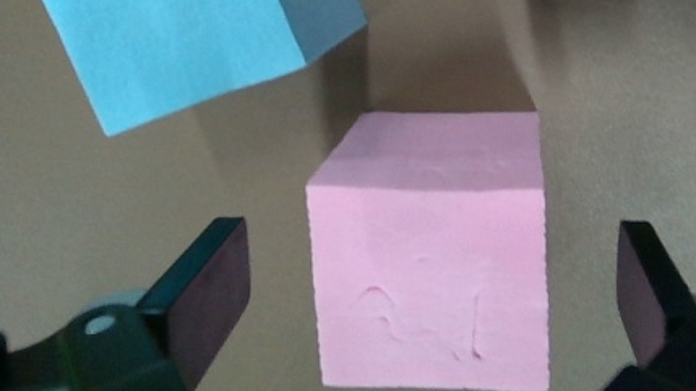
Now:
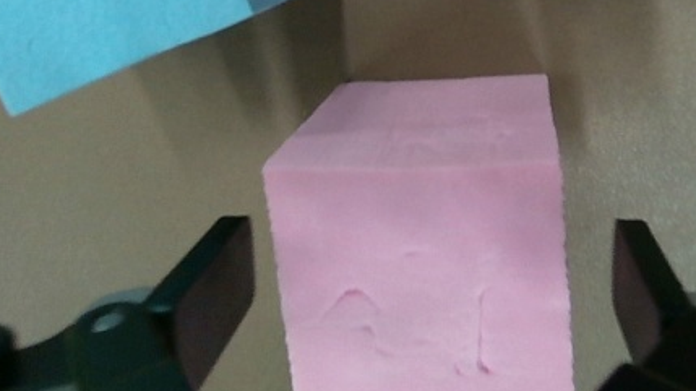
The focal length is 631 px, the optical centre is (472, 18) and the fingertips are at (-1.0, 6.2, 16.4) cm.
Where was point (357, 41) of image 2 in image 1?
[379, 77]
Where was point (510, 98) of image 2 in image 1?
[505, 133]
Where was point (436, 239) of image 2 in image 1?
[442, 248]
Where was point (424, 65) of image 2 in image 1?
[434, 100]
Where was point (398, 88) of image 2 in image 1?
[412, 119]
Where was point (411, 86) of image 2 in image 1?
[423, 118]
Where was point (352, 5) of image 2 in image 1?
[376, 47]
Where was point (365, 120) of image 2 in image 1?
[386, 148]
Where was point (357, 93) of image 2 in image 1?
[378, 122]
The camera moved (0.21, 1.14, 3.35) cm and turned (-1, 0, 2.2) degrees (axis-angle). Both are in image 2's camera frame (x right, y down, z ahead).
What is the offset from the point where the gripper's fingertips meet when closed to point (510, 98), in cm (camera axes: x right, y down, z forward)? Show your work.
Match in image 1: (505, 133)
Lens distortion: small
Corrected for the turn = (505, 133) rotated by (1, 0, -2.2) degrees = (509, 120)
Parallax in y = 120 - 98 = 22 px
Pixels from centre = 120 - 18 = 102 px
Depth = (focal length * move down - pixels from centre * move ahead) / parallax = (631 * 1.14 - 102 * 3.35) / 22 = (719.34 - 341.7) / 22 = 377.64 / 22 = 17.2 cm
Right of the camera = (x - centre x) * depth / focal length = (510 - 472) * 17.2 / 631 = 1.0 cm
Down from the camera = (y - centre y) * depth / focal length = (98 - 18) * 17.2 / 631 = 2.2 cm
From the fingertips = (right, down, depth) - fingertips = (1.0, 2.2, 17.2) - (-1.0, 6.2, 16.4) = (2.0, -4.0, 0.8) cm
If I closed now, would that point be between the fingertips? no
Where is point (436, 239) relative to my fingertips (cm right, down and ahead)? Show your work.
Match in image 1: (442, 248)
Lens distortion: small
Corrected for the turn = (442, 248) rotated by (1, 0, -2.2) degrees = (451, 237)
Parallax in x = 451 - 436 = 15 px
Pixels from centre = 451 - 472 = -21 px
Depth = (focal length * move right - pixels from centre * move ahead) / parallax = (631 * 0.21 - (-21) * 3.35) / 15 = (132.51 - (-70.35)) / 15 = 202.86 / 15 = 13.5 cm
Right of the camera = (x - centre x) * depth / focal length = (436 - 472) * 13.5 / 631 = -0.8 cm
Down from the camera = (y - centre y) * depth / focal length = (239 - 18) * 13.5 / 631 = 4.7 cm
From the fingertips = (right, down, depth) - fingertips = (-0.8, 4.7, 13.5) - (-1.0, 6.2, 16.4) = (0.2, -1.5, -2.9) cm
If I closed now, would that point be between the fingertips? maybe
